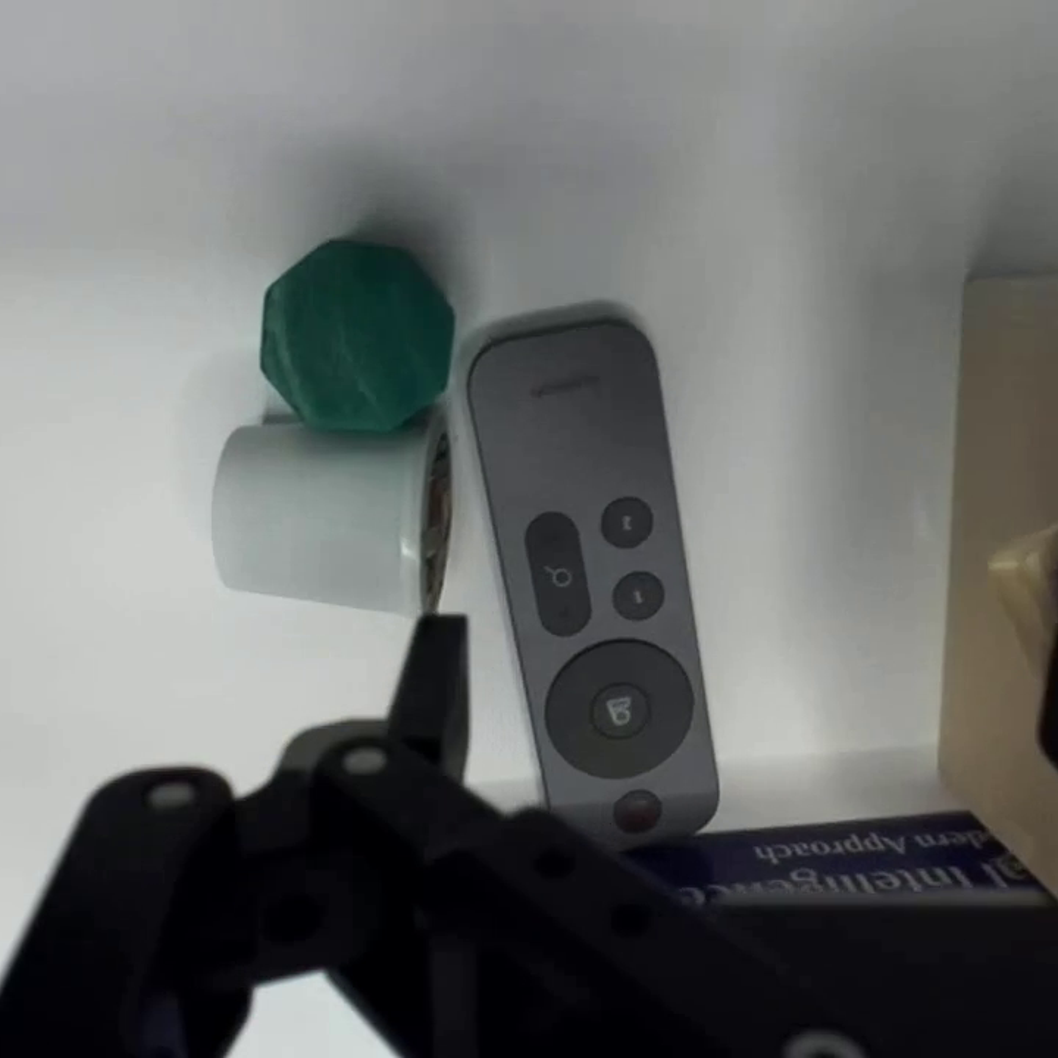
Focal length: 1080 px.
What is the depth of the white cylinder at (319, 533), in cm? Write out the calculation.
True size ~ 3.7 cm
Opposite edges: (313, 601), (329, 433)
Size in the image = sqrt((329 - 313)**2 + (601 - 433)**2) = 169 px
Distance from the camera = focal length * true size / size in the image = 1080 * 3.7 / 169 = 23.6 cm
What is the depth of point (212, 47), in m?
0.237
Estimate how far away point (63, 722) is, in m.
0.273
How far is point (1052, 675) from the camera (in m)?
0.158
